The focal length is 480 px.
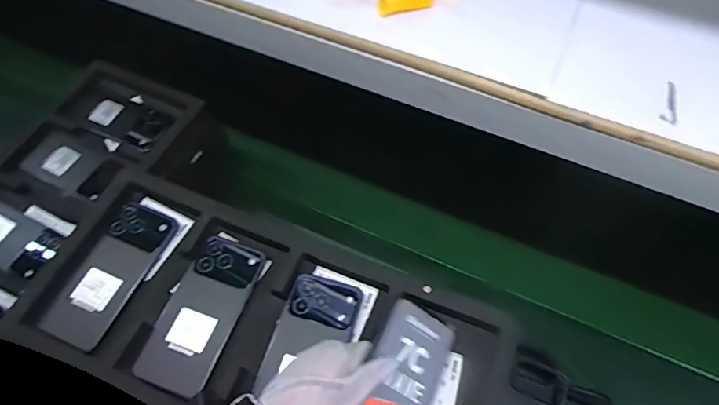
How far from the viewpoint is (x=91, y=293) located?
50.9cm

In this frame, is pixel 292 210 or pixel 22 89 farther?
pixel 22 89

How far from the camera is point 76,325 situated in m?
0.493

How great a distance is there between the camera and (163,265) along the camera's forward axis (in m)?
0.536

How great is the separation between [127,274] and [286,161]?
0.355 metres

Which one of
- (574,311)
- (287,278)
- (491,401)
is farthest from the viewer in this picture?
(574,311)

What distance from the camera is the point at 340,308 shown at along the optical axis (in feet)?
1.636

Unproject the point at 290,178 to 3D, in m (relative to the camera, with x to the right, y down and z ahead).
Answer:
(-0.119, -0.041, 0.827)

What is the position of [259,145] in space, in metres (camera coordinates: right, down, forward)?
(-0.165, -0.094, 0.786)

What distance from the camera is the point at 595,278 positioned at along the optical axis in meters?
0.854

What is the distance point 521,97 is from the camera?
47.7 centimetres

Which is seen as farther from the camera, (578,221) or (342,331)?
(578,221)

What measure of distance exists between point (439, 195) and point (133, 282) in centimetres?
56.0

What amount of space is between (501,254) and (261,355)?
1.879ft

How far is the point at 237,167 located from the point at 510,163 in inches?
18.92

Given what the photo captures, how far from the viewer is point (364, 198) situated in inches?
34.87

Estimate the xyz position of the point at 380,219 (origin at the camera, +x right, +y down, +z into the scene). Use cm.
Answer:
(3.9, 3.2, 90.5)

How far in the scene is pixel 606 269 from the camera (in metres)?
0.844

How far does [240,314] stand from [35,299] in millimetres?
214

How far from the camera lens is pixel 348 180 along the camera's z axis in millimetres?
865

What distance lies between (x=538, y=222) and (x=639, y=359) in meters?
0.274

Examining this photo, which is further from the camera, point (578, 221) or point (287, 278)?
point (578, 221)

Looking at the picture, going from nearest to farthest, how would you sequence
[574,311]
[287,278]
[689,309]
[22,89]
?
[287,278] < [689,309] < [574,311] < [22,89]
